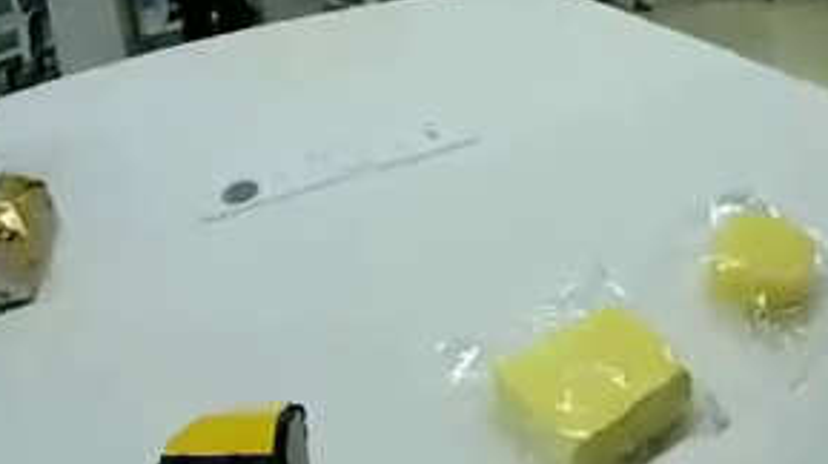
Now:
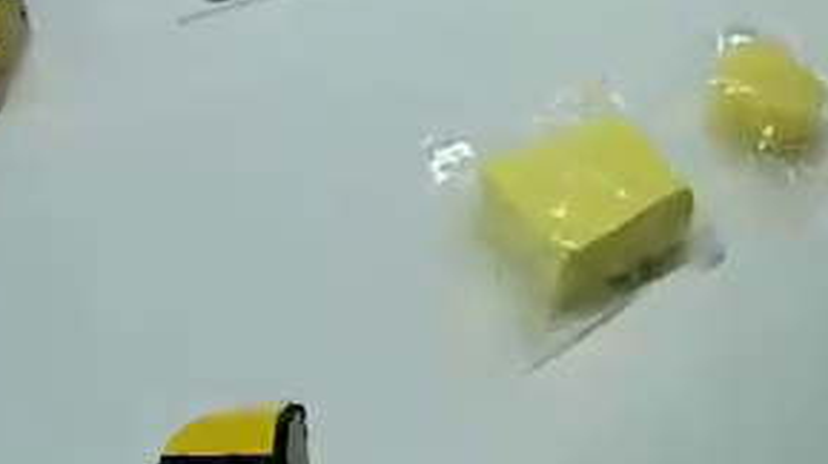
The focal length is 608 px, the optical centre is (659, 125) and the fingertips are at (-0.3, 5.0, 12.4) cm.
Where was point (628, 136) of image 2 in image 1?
[627, 324]
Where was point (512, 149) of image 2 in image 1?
[520, 348]
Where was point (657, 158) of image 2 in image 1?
[654, 344]
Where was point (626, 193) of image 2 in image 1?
[626, 382]
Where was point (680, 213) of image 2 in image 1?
[679, 393]
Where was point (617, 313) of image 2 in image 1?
out of view
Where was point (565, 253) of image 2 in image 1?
[575, 442]
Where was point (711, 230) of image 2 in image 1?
[713, 399]
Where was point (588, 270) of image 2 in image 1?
[599, 453]
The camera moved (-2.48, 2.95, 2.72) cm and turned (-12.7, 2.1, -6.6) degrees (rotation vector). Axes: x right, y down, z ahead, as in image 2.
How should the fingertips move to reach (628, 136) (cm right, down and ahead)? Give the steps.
In image 1: (627, 324)
Lens distortion: too large to triangulate
Depth ≈ 32.5 cm
Right of the camera = (x − centre x) × depth ÷ focal length = (628 − 659) × 32.5 ÷ 608 = -1.7 cm
Down from the camera = (y − centre y) × depth ÷ focal length = (136 − 125) × 32.5 ÷ 608 = 0.6 cm
Offset = (right, down, depth) − fingertips = (-1.7, 0.6, 32.5) − (-0.3, 5.0, 12.4) = (-1.4, -4.4, 20.1) cm
If I closed now, would that point be between the fingertips? no
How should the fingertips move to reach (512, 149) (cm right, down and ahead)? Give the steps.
In image 1: (520, 348)
Lens distortion: too large to triangulate
Depth ≈ 29.9 cm
Right of the camera = (x − centre x) × depth ÷ focal length = (512 − 659) × 29.9 ÷ 608 = -7.2 cm
Down from the camera = (y − centre y) × depth ÷ focal length = (149 − 125) × 29.9 ÷ 608 = 1.2 cm
Offset = (right, down, depth) − fingertips = (-7.2, 1.2, 29.9) − (-0.3, 5.0, 12.4) = (-6.9, -3.8, 17.5) cm
If I closed now, would that point be between the fingertips? no
